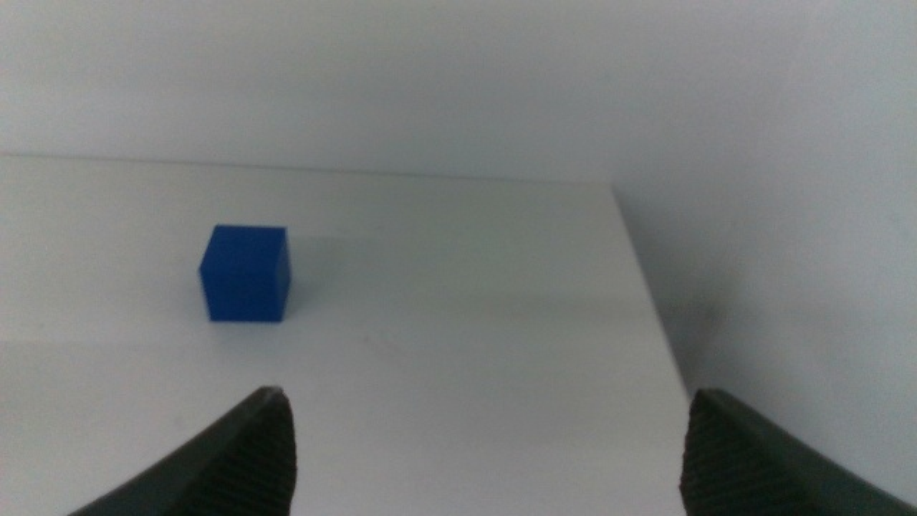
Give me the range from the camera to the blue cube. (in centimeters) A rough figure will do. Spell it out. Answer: forty-five centimetres
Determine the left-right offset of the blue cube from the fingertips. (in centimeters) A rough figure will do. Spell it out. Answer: sixteen centimetres to the left
